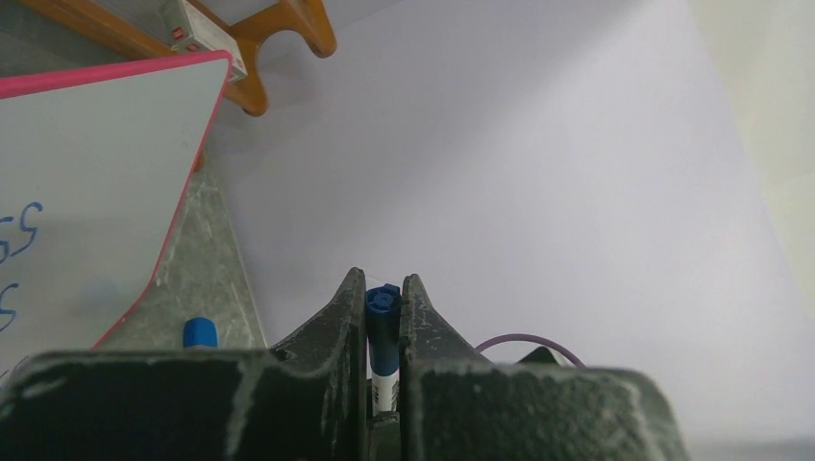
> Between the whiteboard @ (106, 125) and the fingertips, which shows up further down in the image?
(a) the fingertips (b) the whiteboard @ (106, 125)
(a) the fingertips
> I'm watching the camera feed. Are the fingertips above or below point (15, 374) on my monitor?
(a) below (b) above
(b) above
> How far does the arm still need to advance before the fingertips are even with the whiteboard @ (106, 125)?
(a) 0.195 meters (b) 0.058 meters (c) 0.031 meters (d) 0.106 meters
(d) 0.106 meters
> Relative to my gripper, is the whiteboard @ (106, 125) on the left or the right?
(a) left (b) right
(a) left
